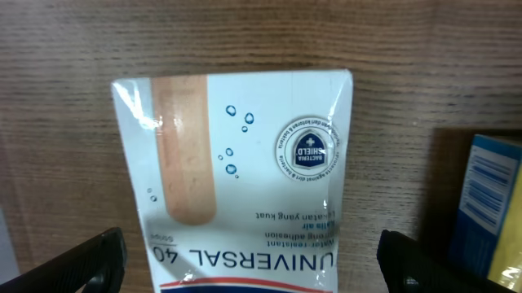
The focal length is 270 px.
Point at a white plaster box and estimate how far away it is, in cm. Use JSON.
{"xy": [244, 163], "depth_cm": 9.1}
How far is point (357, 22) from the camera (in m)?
0.114
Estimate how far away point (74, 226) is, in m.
0.150
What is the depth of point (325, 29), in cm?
11.6
